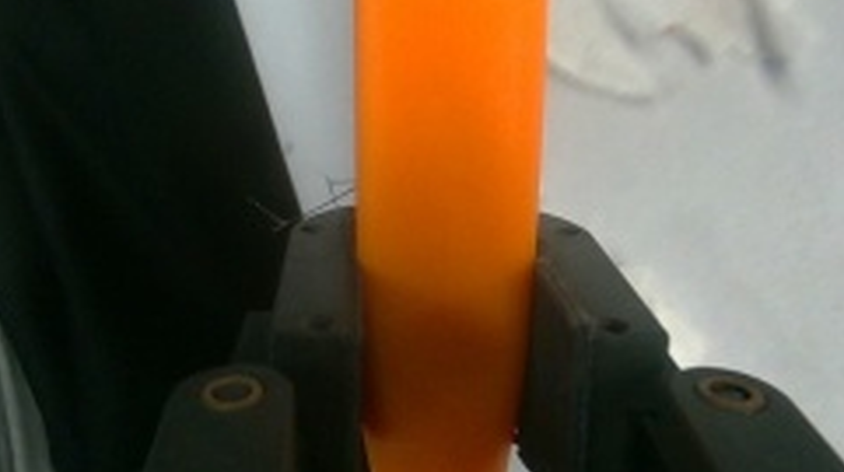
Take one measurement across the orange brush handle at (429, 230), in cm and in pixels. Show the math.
Real span ≈ 2.0 cm
Opposite edges: (358, 230), (534, 230)
Apparent span = 534 − 358 = 176 px
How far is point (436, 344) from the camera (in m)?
0.090
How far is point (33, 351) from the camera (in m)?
0.273
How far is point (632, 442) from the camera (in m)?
0.077
